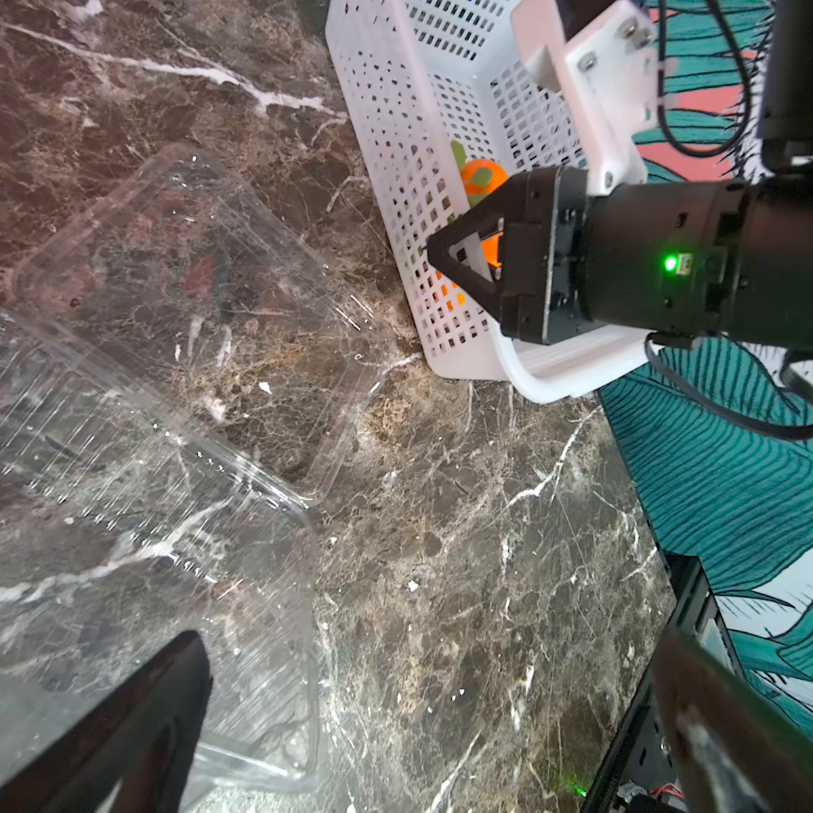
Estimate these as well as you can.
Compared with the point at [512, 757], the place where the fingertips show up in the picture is higher.
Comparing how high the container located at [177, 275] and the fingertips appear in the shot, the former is higher.
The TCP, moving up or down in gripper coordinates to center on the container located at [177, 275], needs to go 0.028 metres up.
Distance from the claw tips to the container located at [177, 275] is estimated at 0.242 metres.
